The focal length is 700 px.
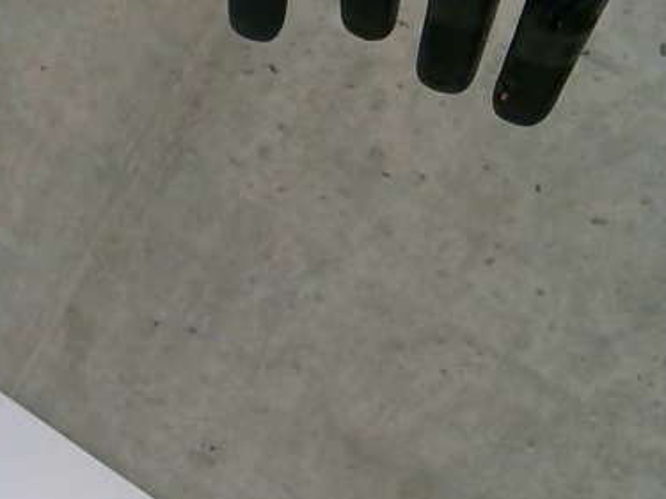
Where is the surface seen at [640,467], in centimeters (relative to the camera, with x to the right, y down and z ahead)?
(26.5, 19.1, 64.2)

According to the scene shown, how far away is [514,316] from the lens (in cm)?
65.1

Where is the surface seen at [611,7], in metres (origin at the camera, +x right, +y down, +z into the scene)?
(0.235, -0.206, 0.644)

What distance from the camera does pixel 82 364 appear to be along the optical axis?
689 millimetres

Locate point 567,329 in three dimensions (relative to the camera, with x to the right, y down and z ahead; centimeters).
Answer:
(20.4, 7.1, 64.7)

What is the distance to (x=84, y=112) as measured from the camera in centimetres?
68.9

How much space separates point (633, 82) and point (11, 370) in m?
0.651

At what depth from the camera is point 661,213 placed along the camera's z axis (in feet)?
2.098

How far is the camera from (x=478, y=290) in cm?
65.4

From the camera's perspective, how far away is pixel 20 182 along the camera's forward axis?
2.280 ft

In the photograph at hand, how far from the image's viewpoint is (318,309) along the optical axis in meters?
0.667

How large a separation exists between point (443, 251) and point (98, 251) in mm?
337

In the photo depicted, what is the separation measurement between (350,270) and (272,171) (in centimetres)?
12.0

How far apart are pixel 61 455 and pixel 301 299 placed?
28.0 cm

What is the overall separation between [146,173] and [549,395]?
0.430 meters

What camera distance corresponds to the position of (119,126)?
685 mm

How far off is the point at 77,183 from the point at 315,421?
33.7 cm

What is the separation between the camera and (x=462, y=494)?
65.5 centimetres
